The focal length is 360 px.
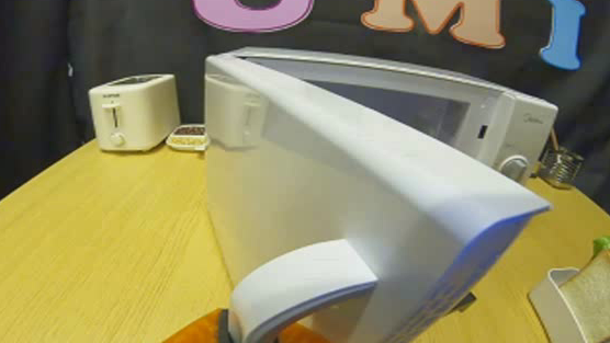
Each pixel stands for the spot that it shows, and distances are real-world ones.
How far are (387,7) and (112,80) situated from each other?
66.9 centimetres

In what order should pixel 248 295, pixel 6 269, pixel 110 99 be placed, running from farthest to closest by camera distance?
1. pixel 110 99
2. pixel 6 269
3. pixel 248 295

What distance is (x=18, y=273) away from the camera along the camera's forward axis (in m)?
0.275

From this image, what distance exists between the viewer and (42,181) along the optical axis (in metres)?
0.470

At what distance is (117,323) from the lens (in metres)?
0.251

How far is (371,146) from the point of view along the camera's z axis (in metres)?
0.113

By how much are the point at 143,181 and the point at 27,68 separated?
0.450m

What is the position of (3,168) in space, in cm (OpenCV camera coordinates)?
(-64.2, -1.9, 55.1)

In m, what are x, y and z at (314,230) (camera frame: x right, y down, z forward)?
(0.004, 0.028, 0.143)

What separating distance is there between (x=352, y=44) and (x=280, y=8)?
0.181 meters

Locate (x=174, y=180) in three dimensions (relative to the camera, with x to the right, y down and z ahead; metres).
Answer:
(-0.205, 0.015, 0.526)

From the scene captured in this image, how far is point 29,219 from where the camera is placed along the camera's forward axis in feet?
1.213

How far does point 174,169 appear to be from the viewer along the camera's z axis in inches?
22.30

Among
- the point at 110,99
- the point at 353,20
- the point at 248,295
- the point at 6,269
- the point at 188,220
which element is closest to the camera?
the point at 248,295

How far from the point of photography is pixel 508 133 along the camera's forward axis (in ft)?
1.228

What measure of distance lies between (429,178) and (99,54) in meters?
0.858

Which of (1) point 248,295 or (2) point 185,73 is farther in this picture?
(2) point 185,73

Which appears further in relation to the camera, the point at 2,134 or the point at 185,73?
the point at 185,73

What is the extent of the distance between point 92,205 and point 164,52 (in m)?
0.483

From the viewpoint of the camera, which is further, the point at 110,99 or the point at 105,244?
the point at 110,99

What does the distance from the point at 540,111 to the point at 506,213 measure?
38.7 cm

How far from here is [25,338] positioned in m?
0.202

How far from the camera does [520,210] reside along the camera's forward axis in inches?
3.22
